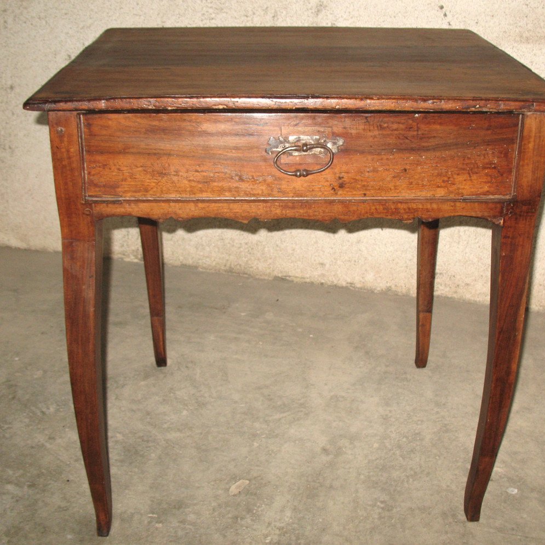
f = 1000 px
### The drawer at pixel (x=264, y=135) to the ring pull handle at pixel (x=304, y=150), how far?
Somewhere around 6 centimetres.

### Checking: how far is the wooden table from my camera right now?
Around 141 centimetres.

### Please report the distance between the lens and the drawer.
Estimated at 140 centimetres.

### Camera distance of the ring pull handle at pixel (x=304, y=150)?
Around 140 centimetres.

